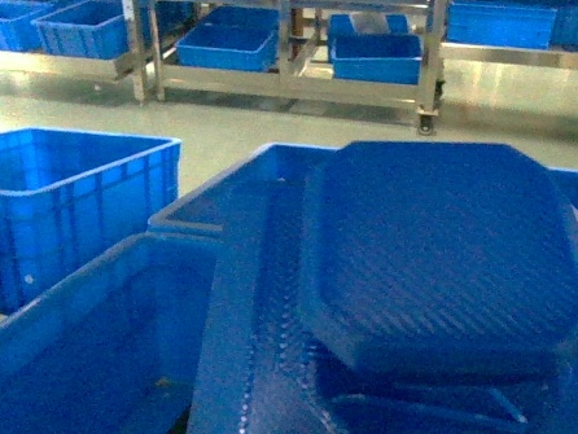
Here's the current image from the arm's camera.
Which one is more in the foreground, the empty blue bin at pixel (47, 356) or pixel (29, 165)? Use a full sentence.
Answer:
Checking the empty blue bin at pixel (47, 356) against pixel (29, 165), the one with less depth is the empty blue bin at pixel (47, 356).
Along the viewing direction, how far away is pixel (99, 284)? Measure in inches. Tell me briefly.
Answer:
Pixel (99, 284) is at a depth of 16.5 inches.
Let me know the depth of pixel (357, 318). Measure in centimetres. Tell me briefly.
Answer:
Pixel (357, 318) lies at roughly 6.7 centimetres from the camera.
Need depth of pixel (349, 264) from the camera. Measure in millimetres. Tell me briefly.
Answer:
Pixel (349, 264) lies at roughly 74 millimetres from the camera.
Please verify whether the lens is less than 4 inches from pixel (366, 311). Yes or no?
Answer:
Yes
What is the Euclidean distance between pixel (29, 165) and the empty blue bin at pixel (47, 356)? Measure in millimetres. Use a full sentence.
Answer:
Going straight from pixel (29, 165) to the empty blue bin at pixel (47, 356) covers 769 millimetres.
